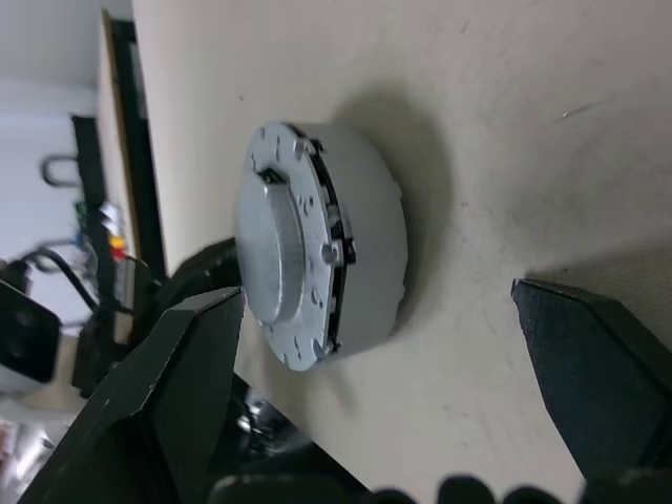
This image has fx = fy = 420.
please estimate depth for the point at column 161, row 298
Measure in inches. about 8.0 inches
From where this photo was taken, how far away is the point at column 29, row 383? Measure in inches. about 7.0 inches
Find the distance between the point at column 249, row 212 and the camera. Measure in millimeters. about 162 millimeters
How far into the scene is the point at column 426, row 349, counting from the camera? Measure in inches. about 5.4 inches
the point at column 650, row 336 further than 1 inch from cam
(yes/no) yes
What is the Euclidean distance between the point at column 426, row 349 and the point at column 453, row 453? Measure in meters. about 0.035 meters
